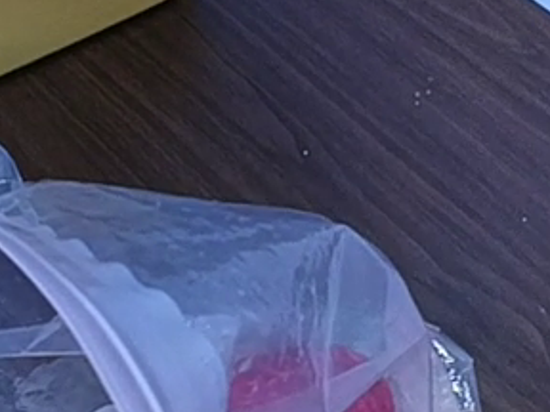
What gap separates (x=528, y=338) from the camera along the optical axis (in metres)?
0.370

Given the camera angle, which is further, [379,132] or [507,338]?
[379,132]

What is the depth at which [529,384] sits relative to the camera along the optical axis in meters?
0.359

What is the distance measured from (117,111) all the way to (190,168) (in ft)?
0.221

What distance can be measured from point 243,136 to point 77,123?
11.3 cm

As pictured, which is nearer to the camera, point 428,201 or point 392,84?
point 428,201

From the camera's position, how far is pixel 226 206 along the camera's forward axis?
38.9 centimetres

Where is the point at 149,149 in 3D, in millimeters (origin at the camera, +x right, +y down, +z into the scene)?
(-81, -36, 413)

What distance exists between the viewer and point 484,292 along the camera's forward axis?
381mm

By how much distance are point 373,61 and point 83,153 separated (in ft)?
0.691

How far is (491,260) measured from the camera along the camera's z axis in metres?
0.390

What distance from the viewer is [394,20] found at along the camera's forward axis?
46.6 cm

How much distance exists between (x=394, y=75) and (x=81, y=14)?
8.68 inches

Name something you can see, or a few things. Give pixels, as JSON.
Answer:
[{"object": "zipper", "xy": [69, 298]}]

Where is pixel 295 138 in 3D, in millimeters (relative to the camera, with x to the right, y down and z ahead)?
(13, -44, 421)

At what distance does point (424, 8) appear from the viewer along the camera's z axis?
47.2 centimetres

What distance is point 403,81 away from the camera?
443 millimetres
